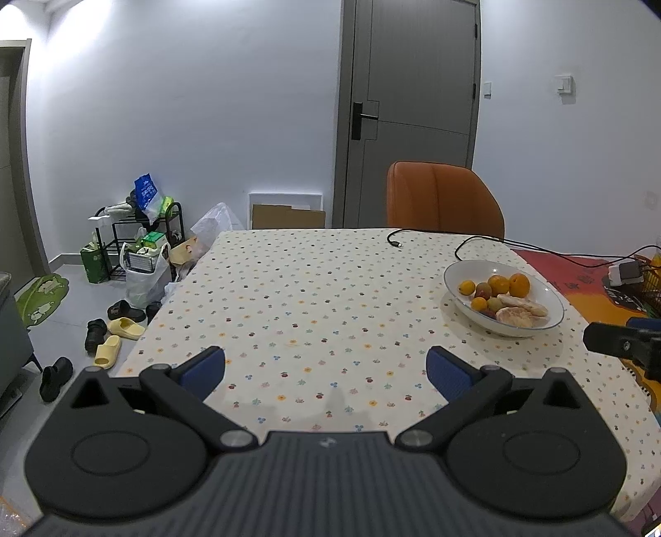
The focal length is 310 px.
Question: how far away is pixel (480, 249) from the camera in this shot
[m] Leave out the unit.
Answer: 0.65

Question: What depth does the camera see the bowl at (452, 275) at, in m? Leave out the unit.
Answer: 0.46

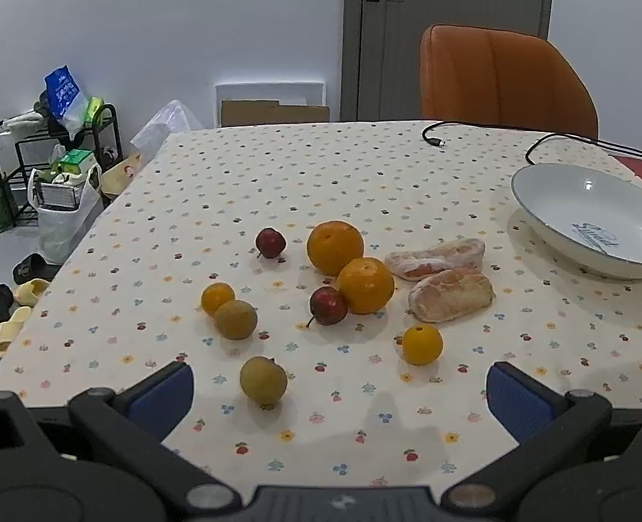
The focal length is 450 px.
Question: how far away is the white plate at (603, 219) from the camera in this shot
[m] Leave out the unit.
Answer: 0.42

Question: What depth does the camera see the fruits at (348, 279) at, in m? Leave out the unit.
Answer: 0.30

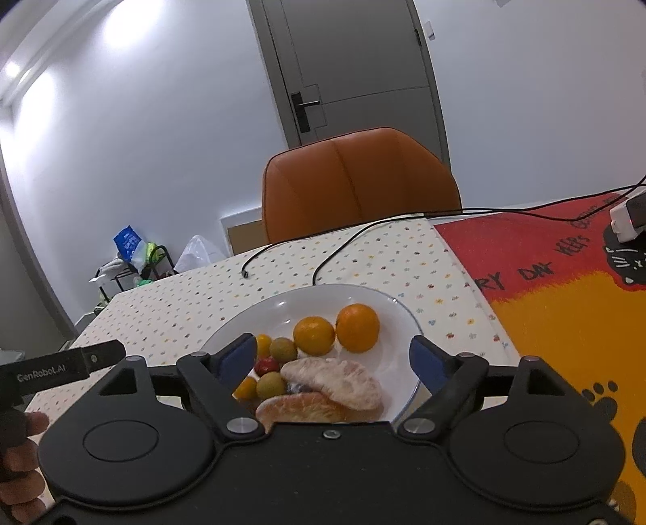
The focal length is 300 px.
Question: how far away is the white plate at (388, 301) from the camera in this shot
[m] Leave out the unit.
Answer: 0.27

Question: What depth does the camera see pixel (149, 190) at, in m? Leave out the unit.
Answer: 1.63

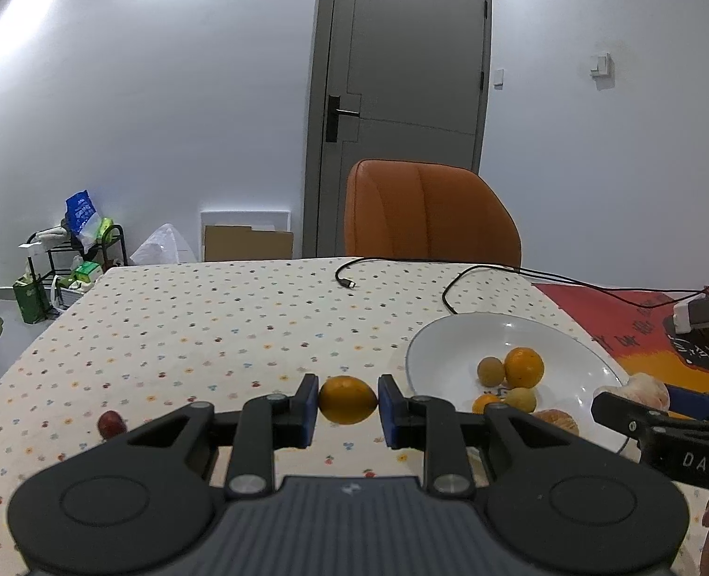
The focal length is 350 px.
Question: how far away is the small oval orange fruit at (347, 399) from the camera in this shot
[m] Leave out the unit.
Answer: 0.13

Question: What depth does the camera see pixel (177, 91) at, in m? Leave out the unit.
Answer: 1.32

